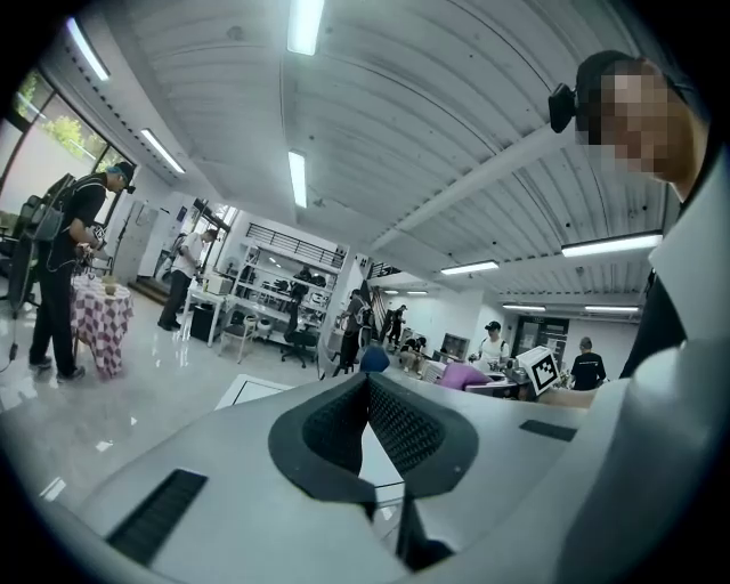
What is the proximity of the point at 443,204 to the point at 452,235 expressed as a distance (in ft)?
3.648

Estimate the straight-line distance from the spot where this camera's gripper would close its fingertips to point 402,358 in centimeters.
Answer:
527.2

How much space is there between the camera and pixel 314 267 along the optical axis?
394.1 cm

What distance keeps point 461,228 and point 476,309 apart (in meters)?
3.091

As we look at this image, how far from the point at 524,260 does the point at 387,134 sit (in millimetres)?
3268

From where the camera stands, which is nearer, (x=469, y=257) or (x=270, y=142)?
(x=270, y=142)

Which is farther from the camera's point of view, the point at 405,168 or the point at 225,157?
the point at 225,157

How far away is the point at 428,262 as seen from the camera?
462.7 cm

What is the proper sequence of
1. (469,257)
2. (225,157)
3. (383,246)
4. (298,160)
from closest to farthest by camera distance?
(298,160)
(225,157)
(469,257)
(383,246)

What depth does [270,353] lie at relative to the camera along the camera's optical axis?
2998 mm

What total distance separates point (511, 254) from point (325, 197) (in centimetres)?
373.4

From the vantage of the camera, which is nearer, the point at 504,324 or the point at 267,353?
the point at 267,353

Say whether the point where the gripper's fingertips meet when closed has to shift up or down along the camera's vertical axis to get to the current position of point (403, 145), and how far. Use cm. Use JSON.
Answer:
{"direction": "up", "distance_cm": 162.6}

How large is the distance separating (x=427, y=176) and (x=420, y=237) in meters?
1.687

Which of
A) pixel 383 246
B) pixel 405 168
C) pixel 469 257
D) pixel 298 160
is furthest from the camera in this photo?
pixel 383 246

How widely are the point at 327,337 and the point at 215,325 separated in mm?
2425

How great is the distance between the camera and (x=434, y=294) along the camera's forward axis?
5.921 m

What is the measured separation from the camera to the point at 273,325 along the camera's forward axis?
3784mm

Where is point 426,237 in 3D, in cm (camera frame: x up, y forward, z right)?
(109.7, 334.8, 127.4)

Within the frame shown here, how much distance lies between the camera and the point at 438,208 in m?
2.114

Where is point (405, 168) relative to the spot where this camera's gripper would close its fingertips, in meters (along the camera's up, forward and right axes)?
(1.563, 1.715, 0.501)

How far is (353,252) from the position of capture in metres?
4.470

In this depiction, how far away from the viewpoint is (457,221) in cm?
248.6

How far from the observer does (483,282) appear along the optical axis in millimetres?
4367

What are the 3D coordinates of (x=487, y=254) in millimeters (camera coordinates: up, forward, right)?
(744, 3064, 2536)

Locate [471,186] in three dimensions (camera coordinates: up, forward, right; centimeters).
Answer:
(113.7, 152.5, 116.7)

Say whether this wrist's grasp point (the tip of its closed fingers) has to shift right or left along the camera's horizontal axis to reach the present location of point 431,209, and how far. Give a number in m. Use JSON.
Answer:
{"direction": "right", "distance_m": 0.937}
